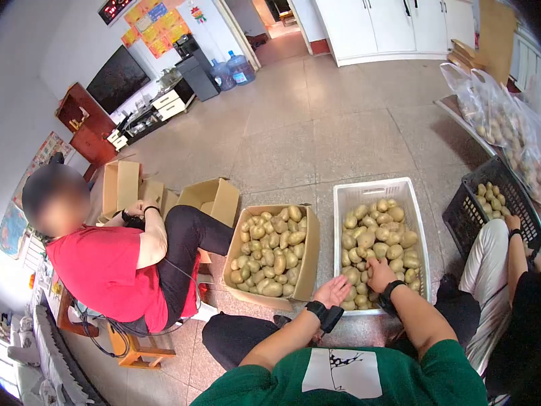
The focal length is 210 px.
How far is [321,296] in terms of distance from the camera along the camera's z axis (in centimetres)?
51.0

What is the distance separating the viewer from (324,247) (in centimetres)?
94.5

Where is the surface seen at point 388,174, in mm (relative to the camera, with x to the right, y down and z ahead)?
(661, -153, 1025)

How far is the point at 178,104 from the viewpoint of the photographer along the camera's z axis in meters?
2.69

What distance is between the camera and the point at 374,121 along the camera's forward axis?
1308 mm

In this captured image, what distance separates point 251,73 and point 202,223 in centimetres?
261.7

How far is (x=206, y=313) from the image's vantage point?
83.3 cm

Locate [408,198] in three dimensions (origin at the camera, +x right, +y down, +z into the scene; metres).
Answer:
(0.542, -0.012, 0.688)

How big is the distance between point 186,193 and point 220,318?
3.060ft

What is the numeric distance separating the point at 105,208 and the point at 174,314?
0.98 metres

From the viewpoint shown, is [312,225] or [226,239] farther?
[226,239]

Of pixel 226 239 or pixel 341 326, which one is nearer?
pixel 341 326

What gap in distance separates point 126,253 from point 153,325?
1.082 ft

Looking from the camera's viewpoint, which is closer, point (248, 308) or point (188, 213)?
point (188, 213)

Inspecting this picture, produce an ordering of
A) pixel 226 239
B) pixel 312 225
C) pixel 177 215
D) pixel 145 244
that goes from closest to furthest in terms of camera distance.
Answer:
pixel 145 244, pixel 177 215, pixel 312 225, pixel 226 239

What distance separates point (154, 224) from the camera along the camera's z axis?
663 millimetres

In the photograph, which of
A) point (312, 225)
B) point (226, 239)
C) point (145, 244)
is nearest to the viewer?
point (145, 244)

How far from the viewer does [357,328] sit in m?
0.69

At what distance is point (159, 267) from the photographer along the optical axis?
64.9cm

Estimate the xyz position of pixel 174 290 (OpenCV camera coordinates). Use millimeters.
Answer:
(-373, 348, 704)

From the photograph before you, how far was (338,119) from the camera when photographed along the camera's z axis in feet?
4.84

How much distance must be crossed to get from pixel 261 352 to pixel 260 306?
0.57 m

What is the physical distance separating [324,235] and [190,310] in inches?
27.96
